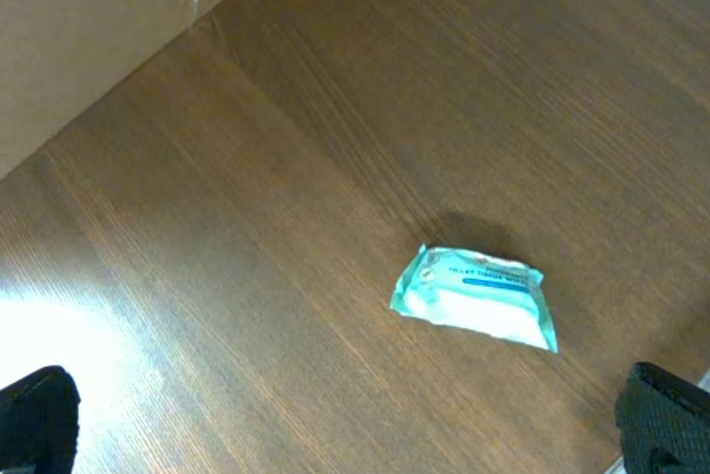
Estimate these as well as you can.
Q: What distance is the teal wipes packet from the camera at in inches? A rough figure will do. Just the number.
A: 15
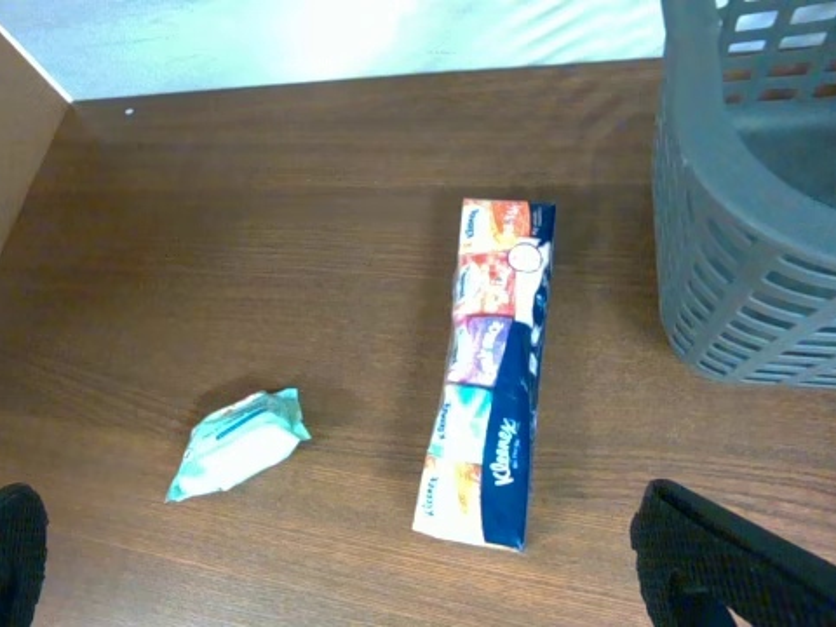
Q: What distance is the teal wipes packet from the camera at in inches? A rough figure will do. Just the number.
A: 18
